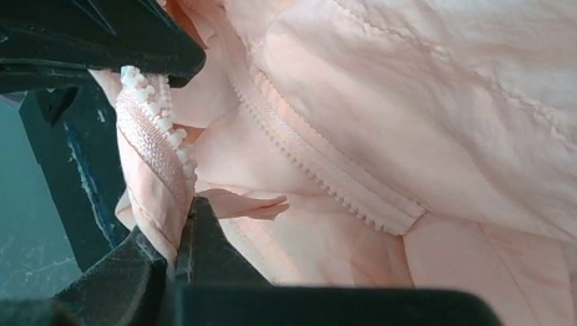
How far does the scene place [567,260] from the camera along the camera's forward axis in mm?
198

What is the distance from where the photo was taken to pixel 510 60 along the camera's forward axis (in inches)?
5.86

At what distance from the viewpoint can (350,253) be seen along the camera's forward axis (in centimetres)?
24.1

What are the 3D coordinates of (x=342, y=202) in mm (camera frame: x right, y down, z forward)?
(21, 16, 227)

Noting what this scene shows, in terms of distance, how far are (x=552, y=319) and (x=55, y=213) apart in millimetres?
377

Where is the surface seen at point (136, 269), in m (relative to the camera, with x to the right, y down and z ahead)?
(-0.026, 0.018, 0.089)

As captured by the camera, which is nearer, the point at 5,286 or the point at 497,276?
the point at 497,276

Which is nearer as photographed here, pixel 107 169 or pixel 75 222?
pixel 107 169

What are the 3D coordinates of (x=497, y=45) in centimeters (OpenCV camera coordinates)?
(5.4, -3.1, 14.9)

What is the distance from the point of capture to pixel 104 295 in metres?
0.077

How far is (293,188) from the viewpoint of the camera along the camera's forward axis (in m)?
0.230

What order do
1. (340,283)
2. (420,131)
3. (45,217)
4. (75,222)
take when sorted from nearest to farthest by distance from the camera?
(420,131), (340,283), (75,222), (45,217)

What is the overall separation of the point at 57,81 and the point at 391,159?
0.125m

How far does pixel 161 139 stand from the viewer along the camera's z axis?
110mm

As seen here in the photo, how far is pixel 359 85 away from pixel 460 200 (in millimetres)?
51

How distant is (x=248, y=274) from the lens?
0.090m

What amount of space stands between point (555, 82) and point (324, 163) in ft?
0.300

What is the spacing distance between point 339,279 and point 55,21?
0.161 metres

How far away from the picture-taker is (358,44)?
183 millimetres

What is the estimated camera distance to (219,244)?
0.340ft

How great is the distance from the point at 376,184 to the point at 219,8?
0.390 ft

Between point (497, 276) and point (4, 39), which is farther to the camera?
point (497, 276)

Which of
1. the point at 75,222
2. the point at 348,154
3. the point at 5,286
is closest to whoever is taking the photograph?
the point at 348,154
